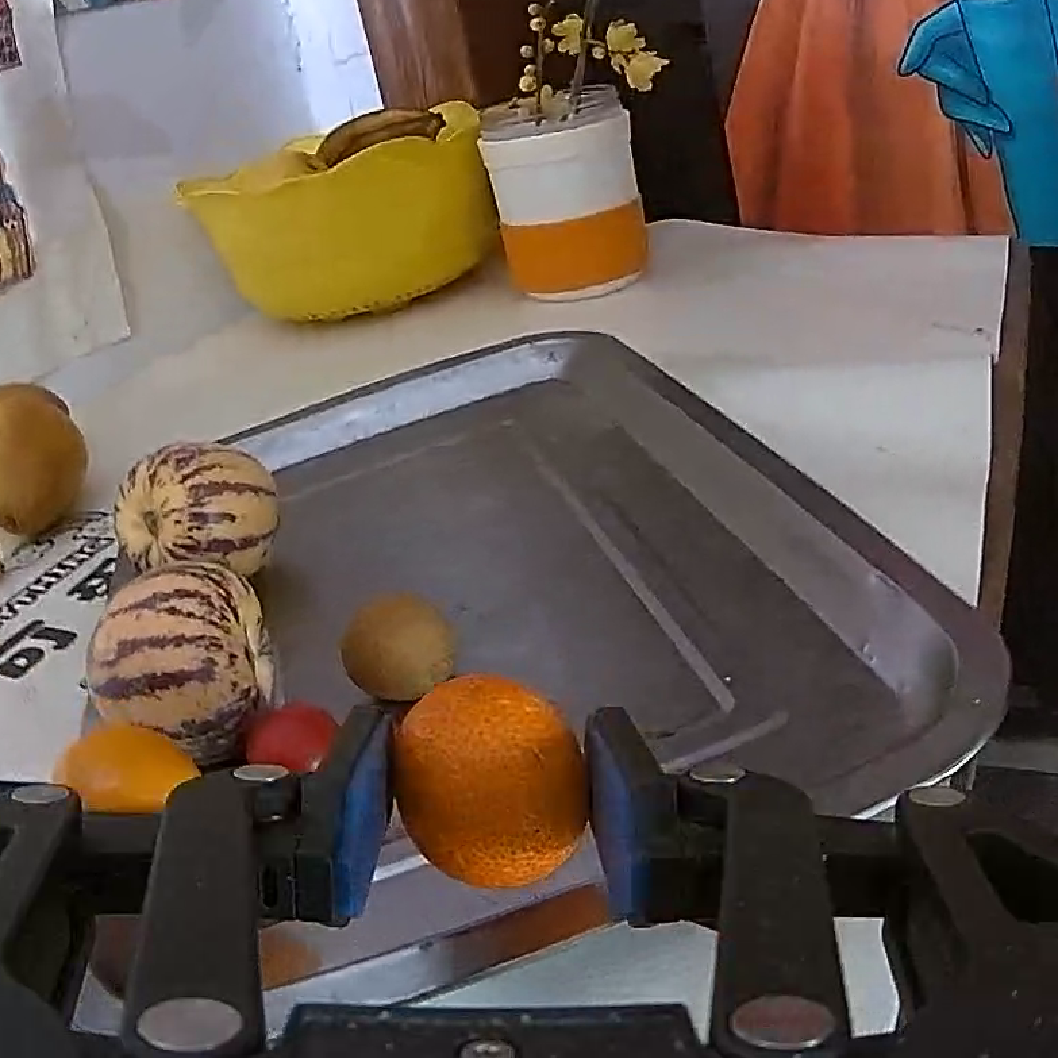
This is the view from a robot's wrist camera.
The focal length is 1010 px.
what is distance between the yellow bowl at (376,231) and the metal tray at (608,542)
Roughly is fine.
Close to 304 millimeters.

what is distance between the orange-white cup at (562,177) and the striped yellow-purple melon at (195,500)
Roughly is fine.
Close to 290 millimeters.

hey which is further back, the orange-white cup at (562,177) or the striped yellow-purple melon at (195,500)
Probably the orange-white cup.

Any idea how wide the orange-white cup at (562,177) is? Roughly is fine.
Something like 74 millimeters.

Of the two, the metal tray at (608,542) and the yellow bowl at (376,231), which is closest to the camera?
Should be the metal tray.

